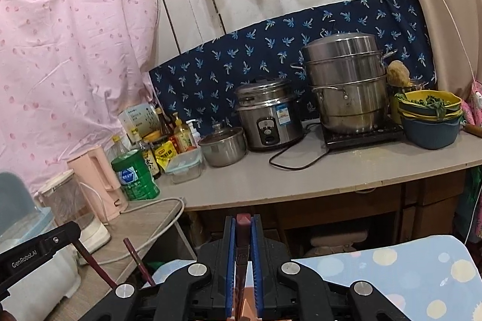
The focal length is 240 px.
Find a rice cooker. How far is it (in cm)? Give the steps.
Position in the image: (267, 107)
Edge pixels: (259, 80), (275, 147)
Apparent size = √((275 - 259)² + (147 - 80)²) = 69 px
Actual size ≈ 25.7 cm
Depth = focal length × actual size / apparent size = 240 × 25.7 / 69 = 89.4 cm
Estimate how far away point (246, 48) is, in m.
0.992
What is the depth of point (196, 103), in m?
1.211
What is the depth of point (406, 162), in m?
0.543
